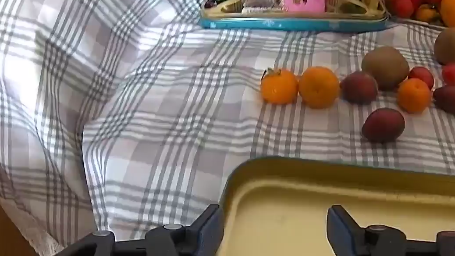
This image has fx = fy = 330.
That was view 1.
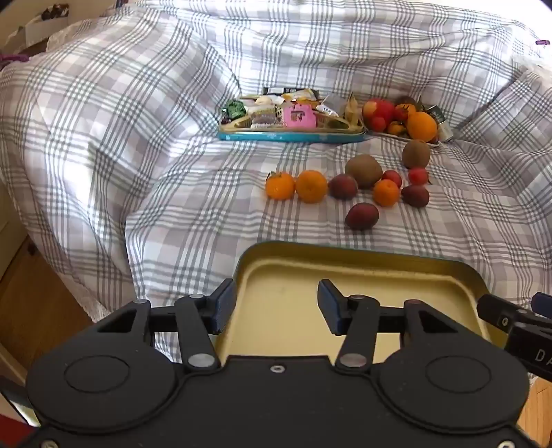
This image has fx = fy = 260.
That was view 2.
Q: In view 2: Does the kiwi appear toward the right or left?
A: Right
